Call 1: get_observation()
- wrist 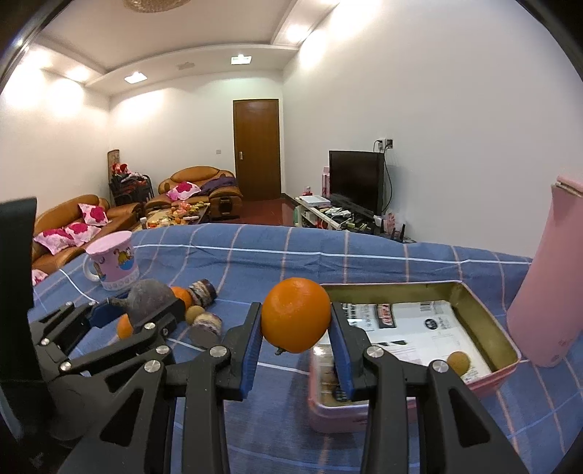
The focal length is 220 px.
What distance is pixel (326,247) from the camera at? The depth is 0.32 m.
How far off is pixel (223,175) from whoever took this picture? Roughly 3.60 m from the viewpoint.
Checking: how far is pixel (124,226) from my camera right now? Its depth is about 2.31 m.
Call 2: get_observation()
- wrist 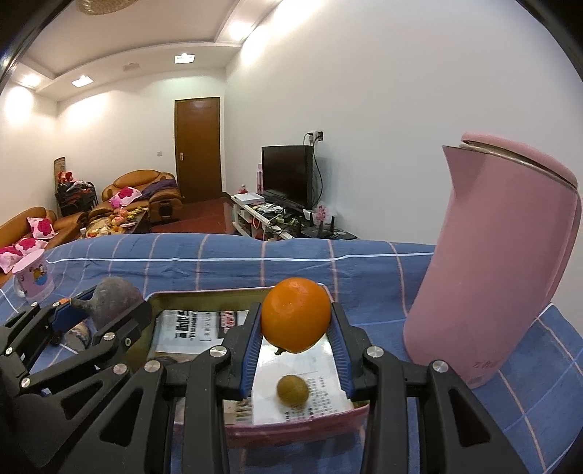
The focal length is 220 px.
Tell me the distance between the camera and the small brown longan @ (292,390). Approximately 0.15 m.
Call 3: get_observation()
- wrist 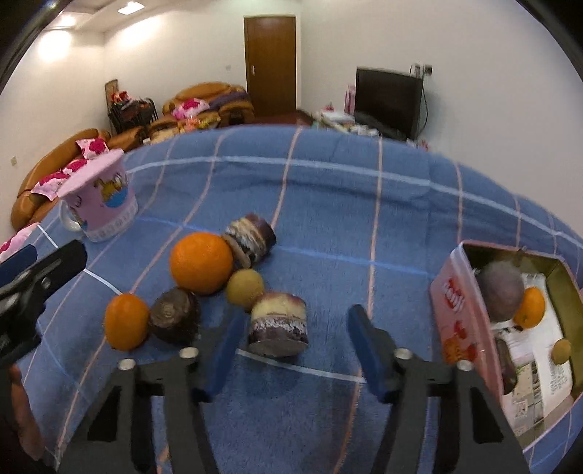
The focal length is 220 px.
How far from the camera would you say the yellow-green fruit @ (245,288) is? Approximately 0.13 m.
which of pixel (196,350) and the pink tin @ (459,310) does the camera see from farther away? That would be the pink tin @ (459,310).
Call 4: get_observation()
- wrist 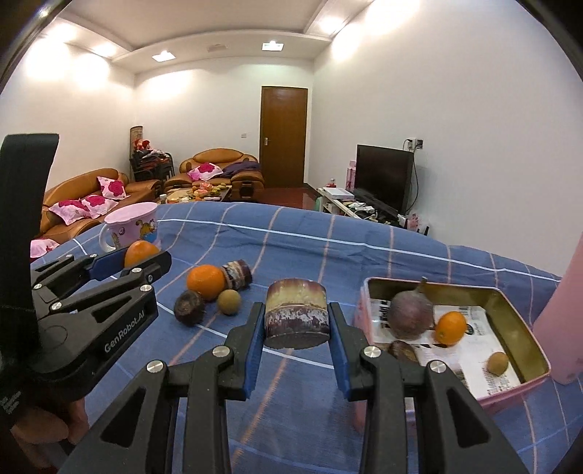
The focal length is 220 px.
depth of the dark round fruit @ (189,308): The camera is 0.20 m from the dark round fruit @ (189,308).
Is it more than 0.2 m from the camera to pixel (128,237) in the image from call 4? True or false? True
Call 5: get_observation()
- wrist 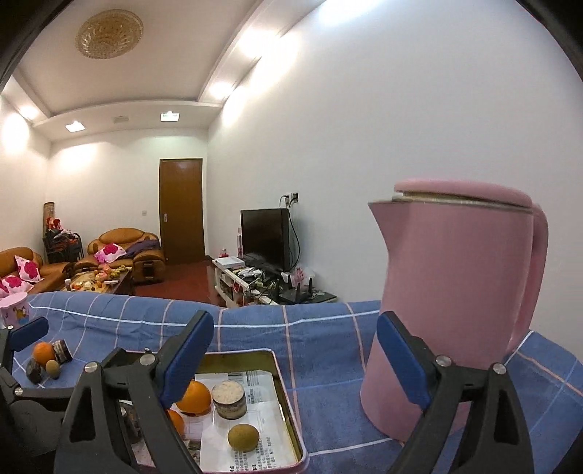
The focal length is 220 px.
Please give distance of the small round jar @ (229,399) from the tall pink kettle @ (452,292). I get 0.20 m.
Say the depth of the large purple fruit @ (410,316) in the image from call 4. Depth: 0.18 m.
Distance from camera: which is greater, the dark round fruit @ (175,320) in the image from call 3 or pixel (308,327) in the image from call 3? Pixel (308,327) in the image from call 3, by depth.
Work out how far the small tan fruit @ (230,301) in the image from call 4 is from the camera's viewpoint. The small tan fruit @ (230,301) in the image from call 4 sits about 0.23 m away.
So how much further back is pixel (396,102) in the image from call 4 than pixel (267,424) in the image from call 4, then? Roughly 1.31 m.
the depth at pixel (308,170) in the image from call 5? 1.48 m from the camera.
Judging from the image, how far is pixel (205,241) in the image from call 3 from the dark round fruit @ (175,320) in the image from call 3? Around 0.06 m.
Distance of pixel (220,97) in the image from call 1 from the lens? Estimated at 3.37 m.
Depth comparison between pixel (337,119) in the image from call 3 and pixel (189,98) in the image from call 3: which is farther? Pixel (189,98) in the image from call 3 is more distant.
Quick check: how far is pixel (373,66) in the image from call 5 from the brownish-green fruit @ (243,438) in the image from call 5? Close to 1.47 m.
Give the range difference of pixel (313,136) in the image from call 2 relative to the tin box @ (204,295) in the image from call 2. Depth difference is 1.26 m.
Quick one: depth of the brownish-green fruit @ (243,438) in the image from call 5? The brownish-green fruit @ (243,438) in the image from call 5 sits about 0.13 m away.
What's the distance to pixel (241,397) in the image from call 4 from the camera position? I'd estimate 0.06 m.
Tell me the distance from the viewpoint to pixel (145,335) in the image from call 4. Estimated at 0.18 m.
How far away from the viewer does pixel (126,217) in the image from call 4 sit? Approximately 0.27 m.
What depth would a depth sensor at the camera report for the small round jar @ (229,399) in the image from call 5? It's about 0.17 m away.
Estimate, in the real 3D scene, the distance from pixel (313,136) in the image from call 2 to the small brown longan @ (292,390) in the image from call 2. Straight line: 1.65 m.
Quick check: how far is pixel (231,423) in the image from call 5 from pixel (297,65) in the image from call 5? Estimated: 2.12 m.
